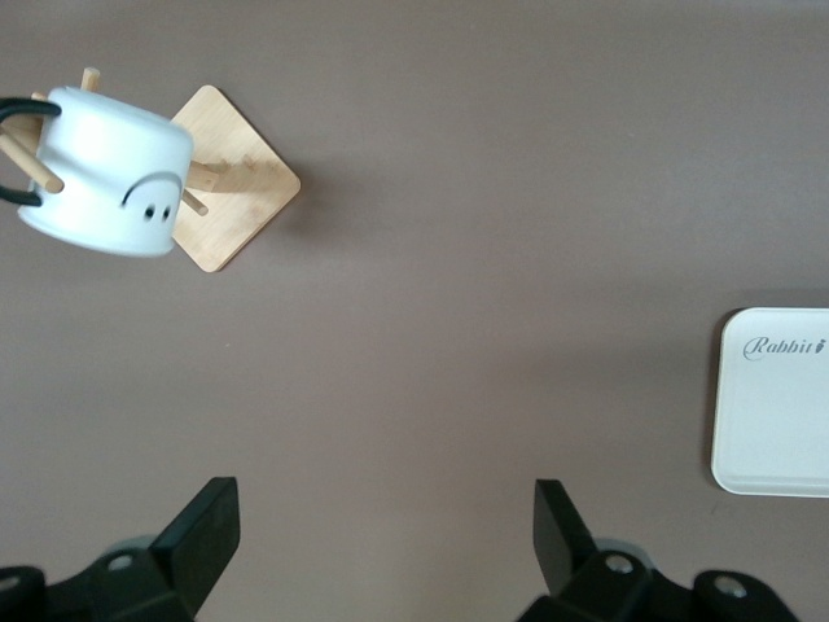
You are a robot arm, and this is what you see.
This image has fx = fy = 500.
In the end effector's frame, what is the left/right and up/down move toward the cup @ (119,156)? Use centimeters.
Left: 17.8 centimeters / up: 14.9 centimeters.

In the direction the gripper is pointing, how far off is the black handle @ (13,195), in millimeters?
154 millimeters.

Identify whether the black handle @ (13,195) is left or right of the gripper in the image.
Left.

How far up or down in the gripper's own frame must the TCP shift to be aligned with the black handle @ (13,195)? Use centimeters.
Up: 12.4 centimeters.

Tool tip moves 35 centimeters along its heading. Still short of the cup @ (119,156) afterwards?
Nope.

